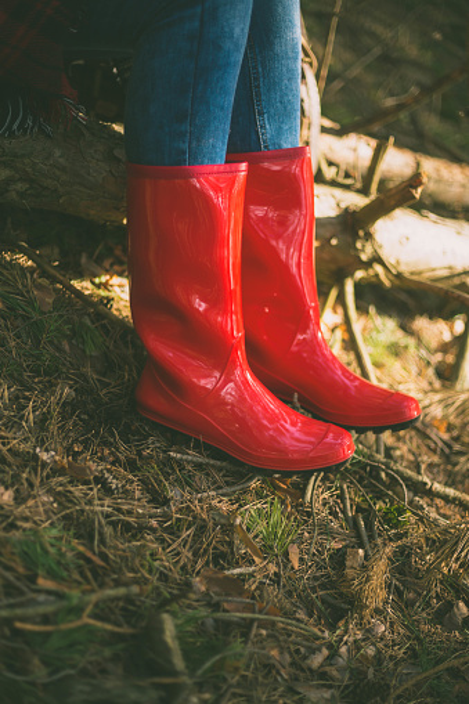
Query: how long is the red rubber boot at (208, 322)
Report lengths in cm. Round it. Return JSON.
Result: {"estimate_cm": 37}
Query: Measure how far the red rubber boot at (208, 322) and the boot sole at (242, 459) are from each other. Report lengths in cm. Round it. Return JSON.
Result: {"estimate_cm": 16}
